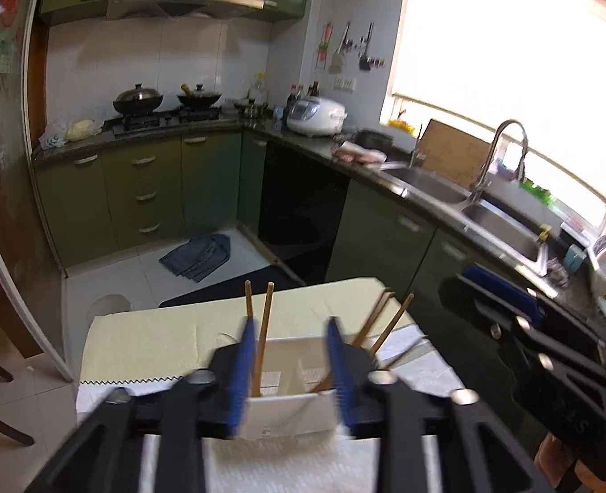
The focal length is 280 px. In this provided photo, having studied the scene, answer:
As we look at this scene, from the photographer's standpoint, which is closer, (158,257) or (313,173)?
(313,173)

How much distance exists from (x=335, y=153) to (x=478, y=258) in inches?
27.89

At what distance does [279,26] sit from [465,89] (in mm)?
1520

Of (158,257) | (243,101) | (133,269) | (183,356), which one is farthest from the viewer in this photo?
(243,101)

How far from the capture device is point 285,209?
1468mm

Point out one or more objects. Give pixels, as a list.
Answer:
- chopsticks (264, 336)

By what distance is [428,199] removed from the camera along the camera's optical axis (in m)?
0.900

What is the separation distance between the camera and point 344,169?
1.073m

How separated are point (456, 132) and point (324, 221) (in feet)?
2.735

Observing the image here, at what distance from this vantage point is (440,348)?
2.941 ft

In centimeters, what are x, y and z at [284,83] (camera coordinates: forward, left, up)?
(183.0, 12.3, 123.7)

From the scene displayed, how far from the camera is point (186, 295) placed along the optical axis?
1.408 metres

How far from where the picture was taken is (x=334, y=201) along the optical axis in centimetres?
117.5

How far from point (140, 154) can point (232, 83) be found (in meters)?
1.038

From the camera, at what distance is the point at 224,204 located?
1.823 m

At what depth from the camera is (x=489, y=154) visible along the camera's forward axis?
93.9 centimetres

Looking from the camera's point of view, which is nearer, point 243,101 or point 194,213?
point 194,213

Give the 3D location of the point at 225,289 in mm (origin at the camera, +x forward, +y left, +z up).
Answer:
(1507, 439, -241)
